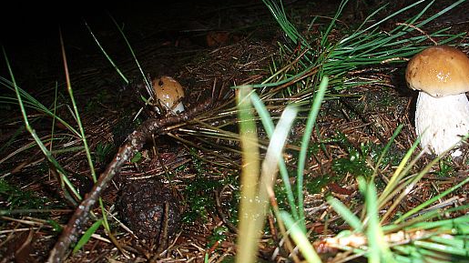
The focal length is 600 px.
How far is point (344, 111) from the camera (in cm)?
56.2
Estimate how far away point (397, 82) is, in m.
0.585
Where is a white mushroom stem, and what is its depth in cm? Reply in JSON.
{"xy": [443, 121], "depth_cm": 50.5}
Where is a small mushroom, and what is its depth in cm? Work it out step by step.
Pixel: (443, 97)
Edges: (440, 45), (445, 150)
Apparent size = √((445 - 440)² + (150 - 45)²) = 105 px
Actual size ≈ 8.6 cm
Depth = focal length × actual size / apparent size = 600 × 8.6 / 105 = 49.1 cm
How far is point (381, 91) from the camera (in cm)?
58.0
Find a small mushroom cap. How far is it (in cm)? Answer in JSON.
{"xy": [441, 72], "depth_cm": 47.9}
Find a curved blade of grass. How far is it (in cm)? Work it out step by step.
Pixel: (305, 151)
Edges: (301, 227), (325, 76)
Apparent size = √((325 - 301)² + (227 - 76)²) = 153 px
Actual size ≈ 9.4 cm
Depth = focal length × actual size / apparent size = 600 × 9.4 / 153 = 36.9 cm
